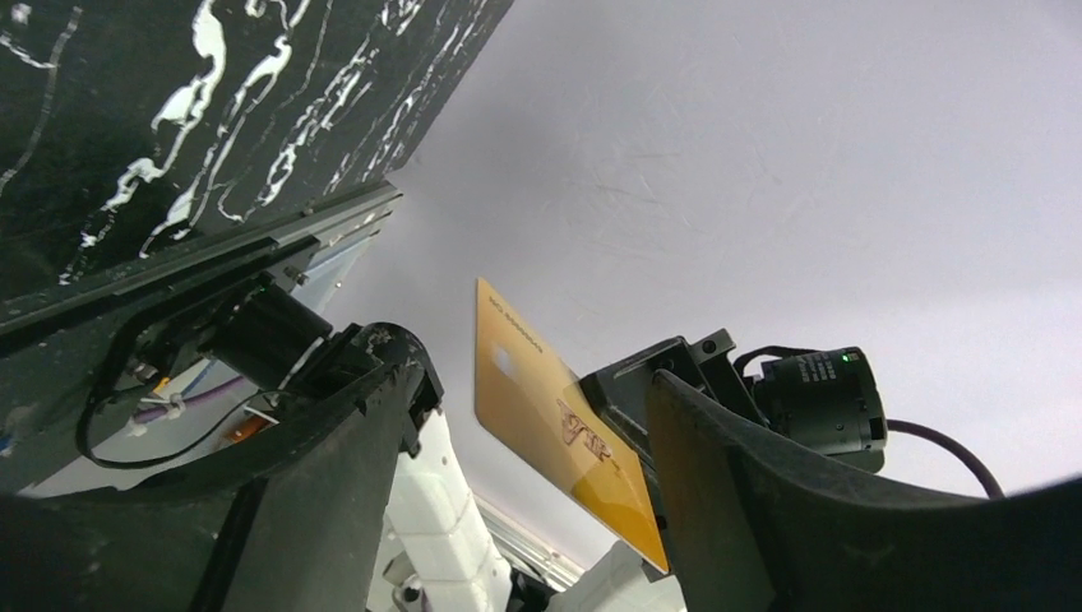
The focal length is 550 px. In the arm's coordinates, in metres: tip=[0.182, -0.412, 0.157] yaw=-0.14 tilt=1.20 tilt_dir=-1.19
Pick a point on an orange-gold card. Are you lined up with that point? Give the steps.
Orange-gold card: at (531, 407)
Going straight down, the gripper lands at: (522, 377)
Gap right in the picture ≈ 0.000 m
Gap up in the picture ≈ 0.014 m (measured parallel to the ground, though from here the point appears below the landing spot)
Picture right, in the arm's axes = (cos(yaw), sin(yaw)) = (cos(-0.14), sin(-0.14)) = (0.990, -0.140)
Picture up, in the arm's axes = (-sin(yaw), cos(yaw)) = (0.140, 0.990)
Move = gap right × picture right + gap up × picture up = 0.000 × (0.990, -0.140) + 0.014 × (0.140, 0.990) = (0.002, 0.014) m
New position = tip + move = (0.182, -0.412) + (0.002, 0.014) = (0.184, -0.398) m
Distance to move = √(0.002² + 0.014²) = 0.014 m
Lined up (within 0.02 m)? 0.014 < 0.02, so yes
